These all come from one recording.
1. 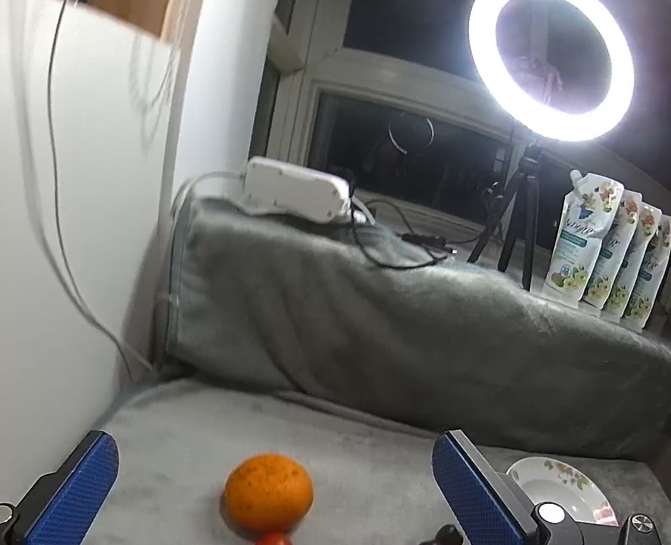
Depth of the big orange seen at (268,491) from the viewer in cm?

Approximately 24.9 cm

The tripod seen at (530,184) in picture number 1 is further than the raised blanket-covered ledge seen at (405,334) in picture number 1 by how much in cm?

Approximately 8.2 cm

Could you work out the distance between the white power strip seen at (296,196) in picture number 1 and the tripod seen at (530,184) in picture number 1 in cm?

Approximately 33.6 cm

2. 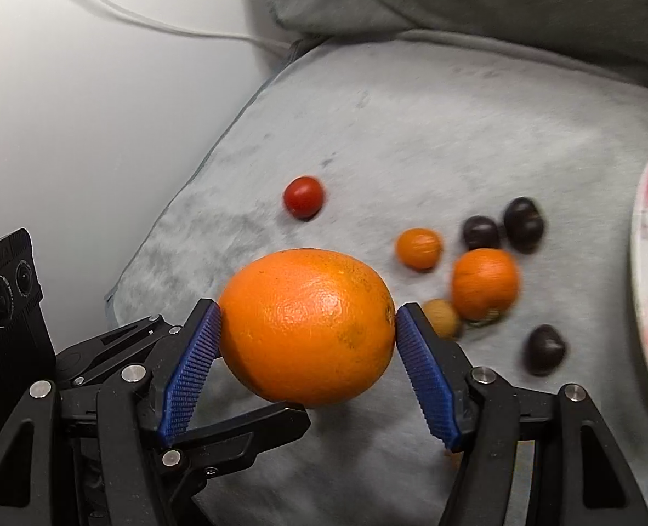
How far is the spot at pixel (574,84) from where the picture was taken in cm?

Approximately 18.0 cm

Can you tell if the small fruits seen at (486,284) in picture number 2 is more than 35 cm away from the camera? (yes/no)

No

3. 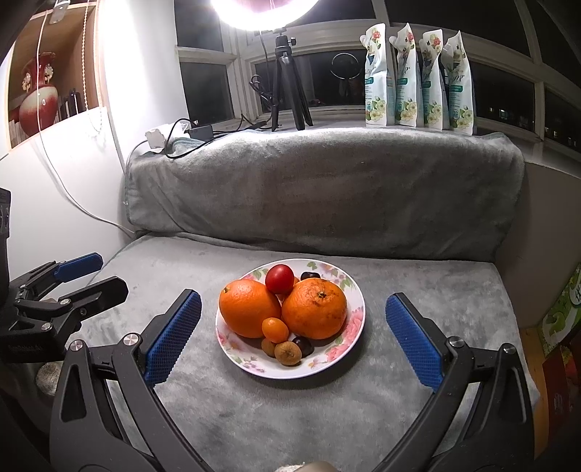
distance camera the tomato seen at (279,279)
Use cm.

Approximately 23.5 cm

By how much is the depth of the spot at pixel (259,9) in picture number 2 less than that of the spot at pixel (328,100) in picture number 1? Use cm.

75.7 cm

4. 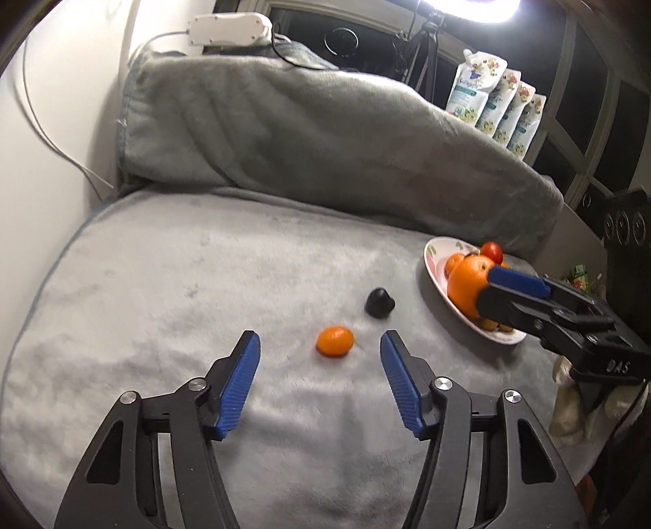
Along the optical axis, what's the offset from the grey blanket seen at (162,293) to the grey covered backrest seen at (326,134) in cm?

Approximately 8.5 cm

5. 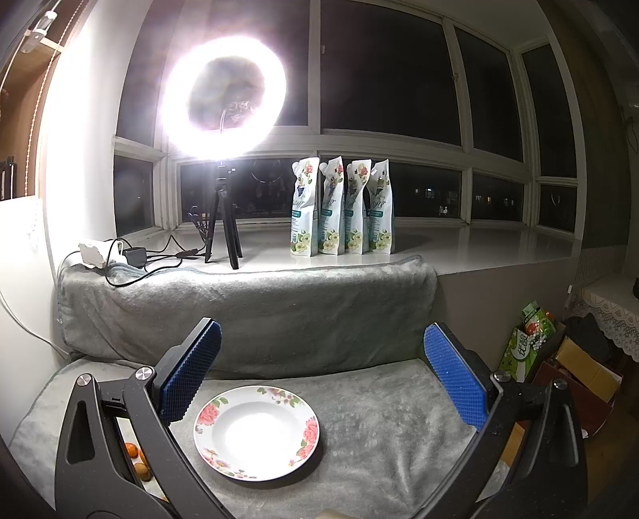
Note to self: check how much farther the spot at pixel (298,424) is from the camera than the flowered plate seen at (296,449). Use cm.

Approximately 4.3 cm

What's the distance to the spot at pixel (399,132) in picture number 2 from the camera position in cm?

Approximately 25.1 cm

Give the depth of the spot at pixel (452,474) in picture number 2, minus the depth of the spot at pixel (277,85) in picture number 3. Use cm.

-24.4 cm

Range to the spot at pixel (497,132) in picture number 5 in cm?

Approximately 119.2 cm

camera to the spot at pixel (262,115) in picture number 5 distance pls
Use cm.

Approximately 40.4 cm

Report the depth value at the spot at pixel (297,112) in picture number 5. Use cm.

Approximately 104.2 cm

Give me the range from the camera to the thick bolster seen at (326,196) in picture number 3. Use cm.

Approximately 32.3 cm

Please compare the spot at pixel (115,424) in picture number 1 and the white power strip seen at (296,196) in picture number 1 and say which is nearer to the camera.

The spot at pixel (115,424) in picture number 1

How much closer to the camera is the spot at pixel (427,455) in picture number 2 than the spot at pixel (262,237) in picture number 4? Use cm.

13.0 cm

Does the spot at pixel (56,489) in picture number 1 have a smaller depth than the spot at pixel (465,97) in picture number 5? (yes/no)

Yes

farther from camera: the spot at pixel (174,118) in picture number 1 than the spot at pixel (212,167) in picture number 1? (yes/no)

No

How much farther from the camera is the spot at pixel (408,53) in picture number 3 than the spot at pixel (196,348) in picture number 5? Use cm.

20.7 cm

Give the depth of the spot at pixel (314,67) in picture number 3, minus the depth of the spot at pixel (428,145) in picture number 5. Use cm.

-25.5 cm

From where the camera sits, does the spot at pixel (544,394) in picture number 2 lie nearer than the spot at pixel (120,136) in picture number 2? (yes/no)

Yes

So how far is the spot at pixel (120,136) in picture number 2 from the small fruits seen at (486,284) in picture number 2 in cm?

Approximately 38.9 cm

